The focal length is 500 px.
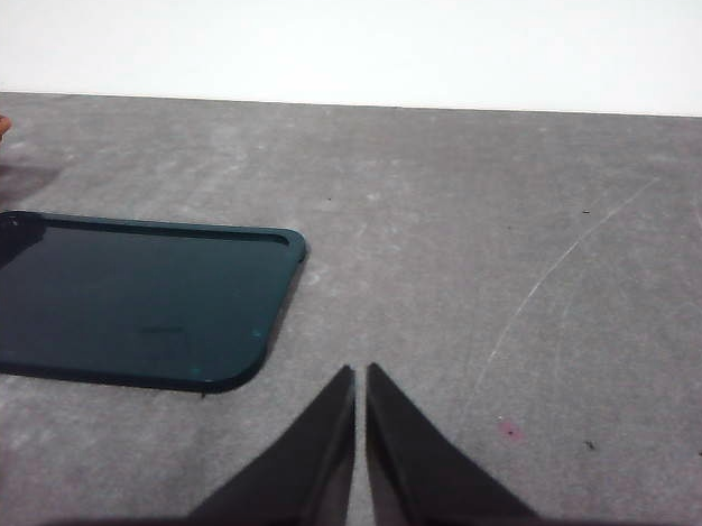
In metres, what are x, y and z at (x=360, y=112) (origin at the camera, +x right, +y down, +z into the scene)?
(0.013, -0.199, 0.669)

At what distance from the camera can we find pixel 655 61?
2.014 ft

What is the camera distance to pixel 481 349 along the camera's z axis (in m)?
0.297

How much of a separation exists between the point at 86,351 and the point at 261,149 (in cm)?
32.6

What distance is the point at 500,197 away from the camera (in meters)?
0.461

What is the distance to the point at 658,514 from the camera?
0.213 m

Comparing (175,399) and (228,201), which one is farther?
(228,201)

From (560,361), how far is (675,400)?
58mm

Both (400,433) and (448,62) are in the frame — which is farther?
(448,62)

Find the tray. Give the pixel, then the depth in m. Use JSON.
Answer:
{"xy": [137, 295], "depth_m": 0.335}

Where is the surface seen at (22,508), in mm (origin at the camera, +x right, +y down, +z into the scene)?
(-140, 105, 217)

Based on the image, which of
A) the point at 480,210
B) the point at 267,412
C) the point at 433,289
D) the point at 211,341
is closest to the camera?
the point at 267,412

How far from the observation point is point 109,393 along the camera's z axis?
0.890ft

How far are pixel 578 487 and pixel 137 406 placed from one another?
216 mm

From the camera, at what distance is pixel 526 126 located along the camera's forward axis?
0.621m

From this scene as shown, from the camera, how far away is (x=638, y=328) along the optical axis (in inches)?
12.28

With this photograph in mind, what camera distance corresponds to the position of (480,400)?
26.5cm

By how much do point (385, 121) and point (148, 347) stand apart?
44.2cm
